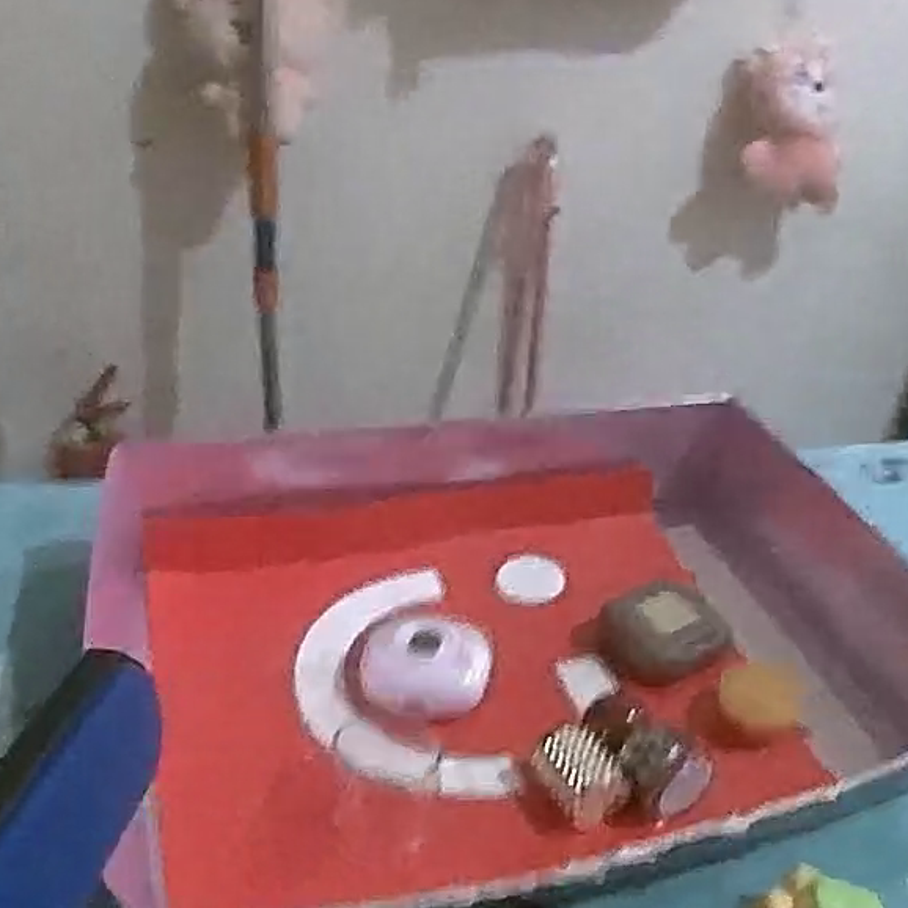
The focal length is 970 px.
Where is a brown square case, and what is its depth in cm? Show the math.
Pixel: (660, 633)
Opposite edges: (604, 656), (715, 610)
Apparent span = sqrt((715 - 604)**2 + (656 - 610)**2) = 120 px
Real span ~ 5.3 cm
Distance from the camera = focal length * real span / apparent span = 970 * 5.3 / 120 = 42.8 cm
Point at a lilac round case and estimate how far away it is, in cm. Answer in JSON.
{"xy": [424, 670], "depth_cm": 36.3}
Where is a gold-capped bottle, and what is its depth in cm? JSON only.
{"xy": [610, 764], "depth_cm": 33.0}
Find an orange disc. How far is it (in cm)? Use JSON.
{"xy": [759, 701], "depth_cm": 36.8}
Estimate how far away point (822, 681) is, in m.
0.408
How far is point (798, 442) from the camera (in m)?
1.660
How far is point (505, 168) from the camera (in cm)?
130.2
